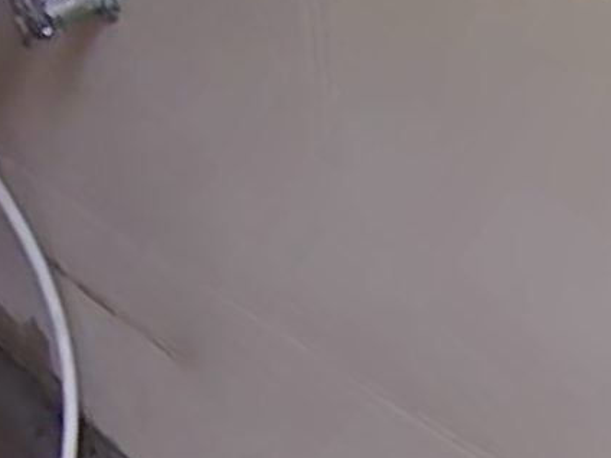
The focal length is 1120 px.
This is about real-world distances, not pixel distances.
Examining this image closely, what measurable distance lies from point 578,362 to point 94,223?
18.25 inches

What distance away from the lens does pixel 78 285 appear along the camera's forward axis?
41.92 inches

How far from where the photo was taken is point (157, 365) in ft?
3.564

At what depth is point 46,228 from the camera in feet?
3.420

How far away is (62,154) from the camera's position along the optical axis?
3.251 feet

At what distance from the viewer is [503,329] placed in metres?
0.820

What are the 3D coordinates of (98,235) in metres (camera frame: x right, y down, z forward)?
(-0.192, 0.006, 1.035)

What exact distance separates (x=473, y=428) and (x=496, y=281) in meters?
0.128

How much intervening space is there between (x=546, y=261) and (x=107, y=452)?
594 mm

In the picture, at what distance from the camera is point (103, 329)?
1083 millimetres

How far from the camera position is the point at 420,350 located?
86.1cm

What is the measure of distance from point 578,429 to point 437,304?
0.134 meters

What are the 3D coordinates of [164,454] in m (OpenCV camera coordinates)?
(-0.142, 0.227, 1.132)

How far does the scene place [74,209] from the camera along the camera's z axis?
40.57 inches

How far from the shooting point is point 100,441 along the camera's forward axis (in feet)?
3.860

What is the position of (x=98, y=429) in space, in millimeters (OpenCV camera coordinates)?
(-212, 206, 1150)
